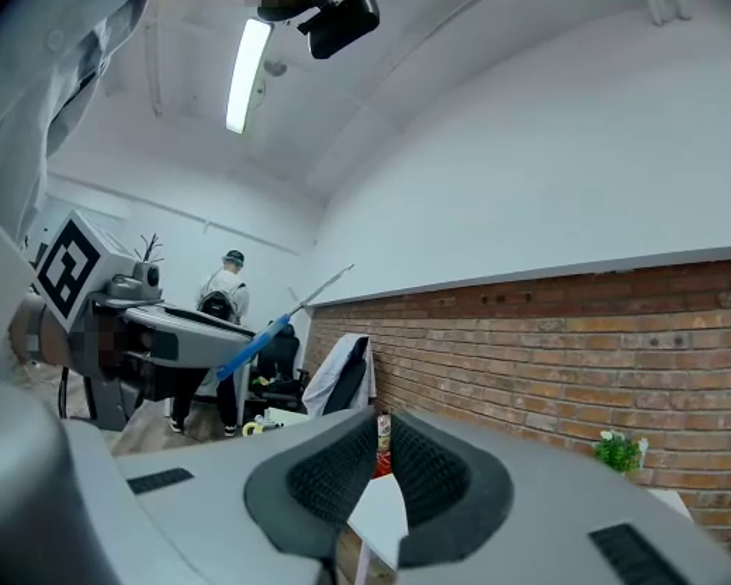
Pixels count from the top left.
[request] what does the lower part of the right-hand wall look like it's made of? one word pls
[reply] Brick
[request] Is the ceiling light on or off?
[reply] It's on
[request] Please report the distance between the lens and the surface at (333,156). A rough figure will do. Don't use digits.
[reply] two thousand six hundred fifty-three millimetres
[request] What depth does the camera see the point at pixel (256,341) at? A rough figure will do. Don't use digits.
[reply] one hundred seventy-one millimetres
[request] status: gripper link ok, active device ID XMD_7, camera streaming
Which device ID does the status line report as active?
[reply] The active device ID is XMD_7.
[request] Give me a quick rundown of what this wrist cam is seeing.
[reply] It's a wide-angle view of an indoor room with white upper walls and a long ceiling light, with the gripper's jaws at the bottom. On the left, another gripper with a black-and-white marker cube is near a blue-handled tool, and a person in a cap stands in the background. On the right there's brickwork along the lower wall and a small green plant with white flowers.
